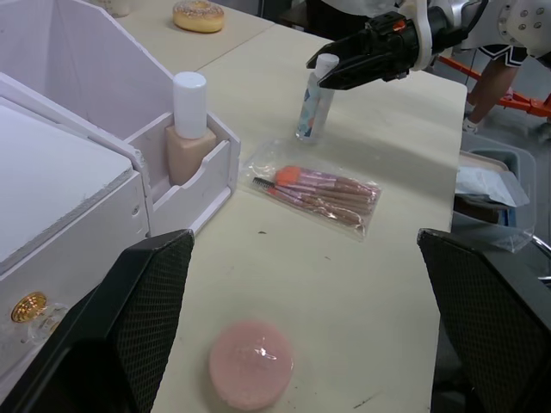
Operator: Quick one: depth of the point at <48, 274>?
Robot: 14.2 cm or so.
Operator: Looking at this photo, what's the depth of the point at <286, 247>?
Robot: It's 30.0 cm away.
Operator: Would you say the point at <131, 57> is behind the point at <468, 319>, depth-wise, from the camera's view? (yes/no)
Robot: yes
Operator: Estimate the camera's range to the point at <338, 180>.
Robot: I'd say 36.8 cm.
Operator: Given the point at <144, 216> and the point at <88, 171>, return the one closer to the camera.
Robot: The nearer one is the point at <88, 171>.
